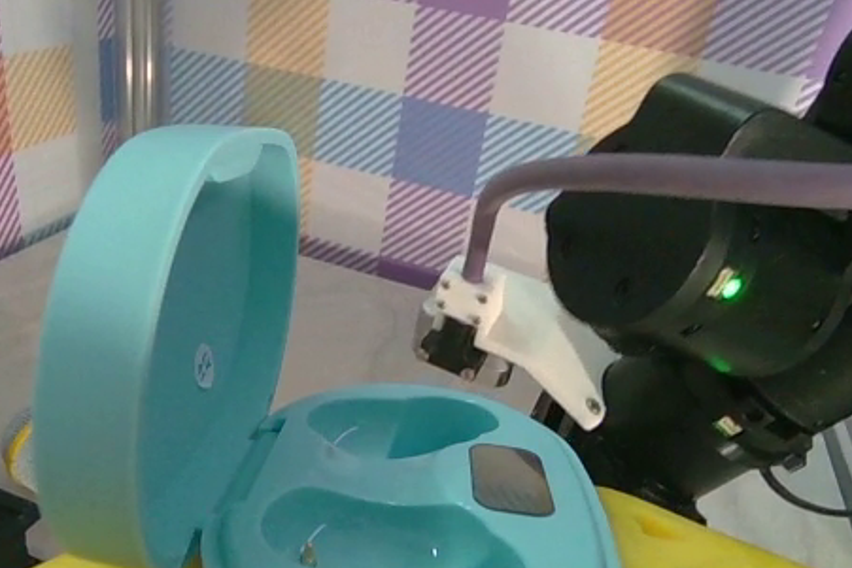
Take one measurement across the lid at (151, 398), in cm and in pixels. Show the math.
Real span: about 3.6 cm
Opposite edges: (121, 565), (201, 126)
Apparent span = sqrt((201 - 121)^2 + (565 - 126)^2) = 446 px
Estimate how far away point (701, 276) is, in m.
0.167
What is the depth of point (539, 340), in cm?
26.3
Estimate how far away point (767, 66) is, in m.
0.636
